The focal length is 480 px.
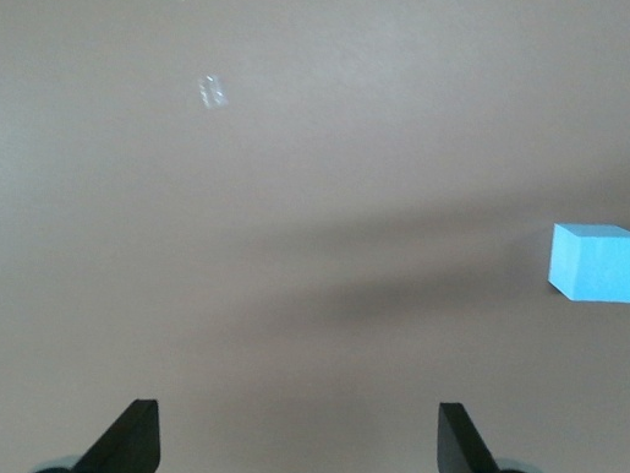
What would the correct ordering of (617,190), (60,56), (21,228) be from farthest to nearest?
1. (21,228)
2. (60,56)
3. (617,190)

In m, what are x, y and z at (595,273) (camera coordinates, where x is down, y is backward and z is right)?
(0.033, -0.406, 0.246)

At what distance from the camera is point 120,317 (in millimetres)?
540

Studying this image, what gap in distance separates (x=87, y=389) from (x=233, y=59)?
414 mm

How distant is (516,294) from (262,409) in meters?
0.309

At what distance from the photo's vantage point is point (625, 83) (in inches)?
16.59

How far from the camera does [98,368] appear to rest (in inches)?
22.01

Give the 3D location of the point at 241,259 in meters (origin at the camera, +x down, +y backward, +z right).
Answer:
(0.024, -0.506, -0.077)

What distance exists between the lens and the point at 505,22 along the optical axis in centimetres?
42.1

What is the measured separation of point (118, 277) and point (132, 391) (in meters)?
0.139

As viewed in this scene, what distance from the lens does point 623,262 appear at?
0.399 meters

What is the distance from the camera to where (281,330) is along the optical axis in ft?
1.706

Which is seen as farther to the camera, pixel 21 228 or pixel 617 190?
pixel 21 228

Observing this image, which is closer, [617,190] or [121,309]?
[617,190]

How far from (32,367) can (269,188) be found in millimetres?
363

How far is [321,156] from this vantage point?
1.543ft

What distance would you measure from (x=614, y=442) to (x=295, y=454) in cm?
35.5

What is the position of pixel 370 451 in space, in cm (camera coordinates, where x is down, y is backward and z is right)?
(24.7, -54.4, 6.4)

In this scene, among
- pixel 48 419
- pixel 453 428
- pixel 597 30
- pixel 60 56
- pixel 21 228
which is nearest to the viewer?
pixel 453 428

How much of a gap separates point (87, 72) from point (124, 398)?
0.364 meters

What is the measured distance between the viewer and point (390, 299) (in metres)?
0.497

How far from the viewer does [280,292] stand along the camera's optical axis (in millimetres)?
510
